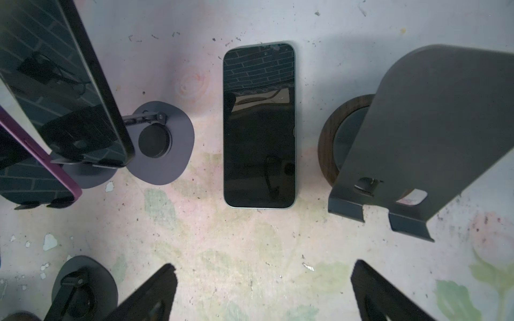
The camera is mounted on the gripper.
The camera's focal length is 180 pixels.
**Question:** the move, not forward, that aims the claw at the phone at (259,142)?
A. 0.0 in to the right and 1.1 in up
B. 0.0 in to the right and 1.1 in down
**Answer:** A

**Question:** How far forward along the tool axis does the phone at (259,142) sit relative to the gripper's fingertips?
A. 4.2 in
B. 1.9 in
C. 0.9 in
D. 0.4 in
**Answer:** A

